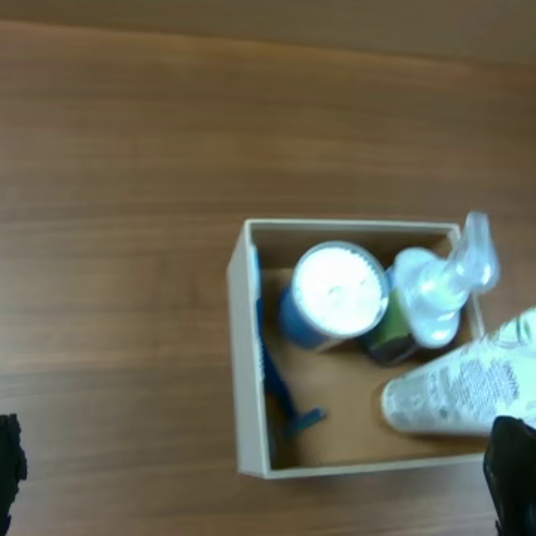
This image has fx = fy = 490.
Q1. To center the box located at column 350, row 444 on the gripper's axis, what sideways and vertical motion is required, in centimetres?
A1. 8.3 cm to the right, 25.5 cm down

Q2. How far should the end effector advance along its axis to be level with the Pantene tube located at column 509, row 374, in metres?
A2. 0.160 m

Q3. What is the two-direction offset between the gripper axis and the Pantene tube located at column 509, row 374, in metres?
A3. 0.152 m to the right, 0.111 m down

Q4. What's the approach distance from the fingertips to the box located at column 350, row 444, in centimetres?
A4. 24.5 cm

